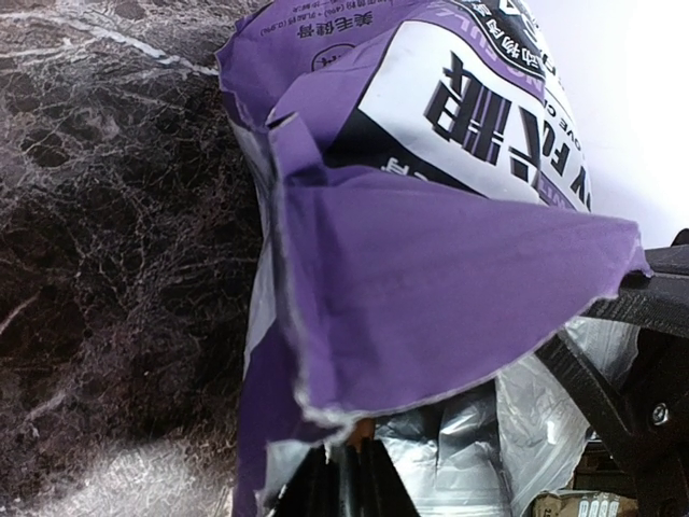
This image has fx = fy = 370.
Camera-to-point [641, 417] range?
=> It's 7.7 centimetres away.
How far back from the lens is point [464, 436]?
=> Approximately 16.1 centimetres.
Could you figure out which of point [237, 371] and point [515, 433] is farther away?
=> The farther one is point [237, 371].
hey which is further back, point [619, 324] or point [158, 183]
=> Point [158, 183] is farther.
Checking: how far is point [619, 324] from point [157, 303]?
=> They're about 16.2 centimetres apart.
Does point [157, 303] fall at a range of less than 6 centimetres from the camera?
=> no
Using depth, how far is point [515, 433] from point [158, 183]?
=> ~18.4 centimetres
